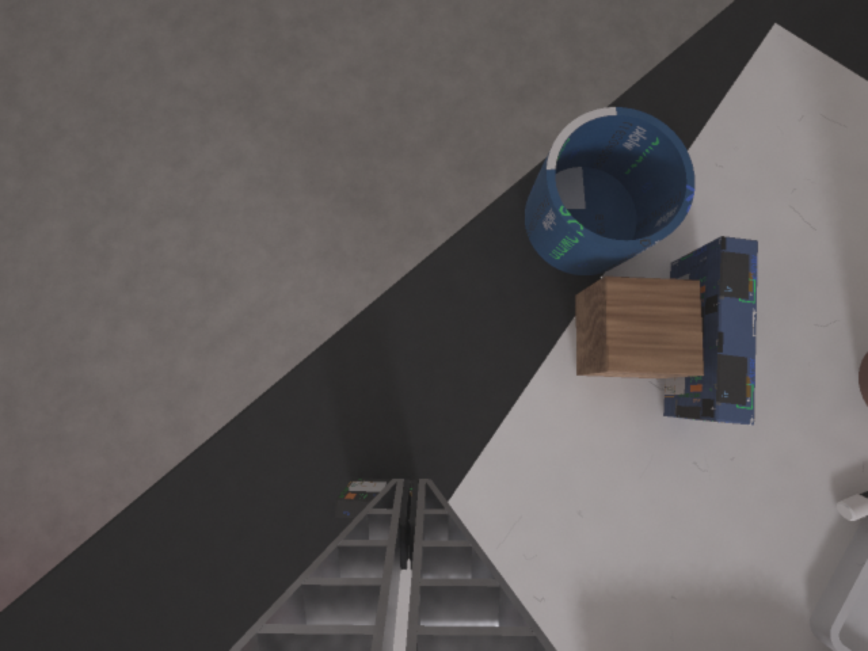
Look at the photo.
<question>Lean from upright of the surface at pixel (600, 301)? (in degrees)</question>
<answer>1</answer>
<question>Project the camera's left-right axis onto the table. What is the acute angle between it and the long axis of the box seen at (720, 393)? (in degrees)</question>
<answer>83</answer>
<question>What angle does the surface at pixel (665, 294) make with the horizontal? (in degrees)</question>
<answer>0</answer>
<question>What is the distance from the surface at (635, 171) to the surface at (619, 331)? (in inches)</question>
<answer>4</answer>
